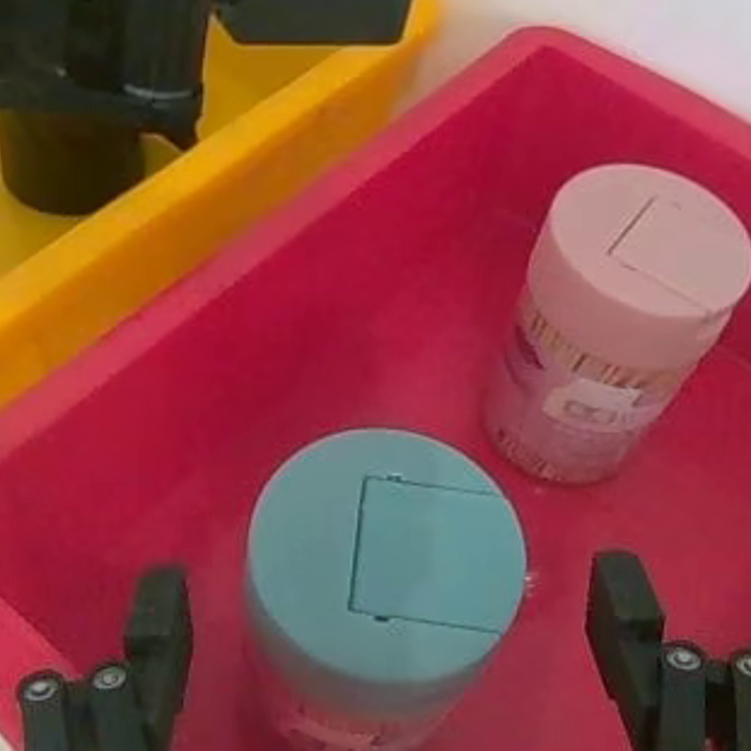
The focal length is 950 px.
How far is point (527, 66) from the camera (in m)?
0.284
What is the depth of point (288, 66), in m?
0.342
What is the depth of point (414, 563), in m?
0.166
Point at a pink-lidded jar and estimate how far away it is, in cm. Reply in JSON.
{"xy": [641, 274], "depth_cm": 21.7}
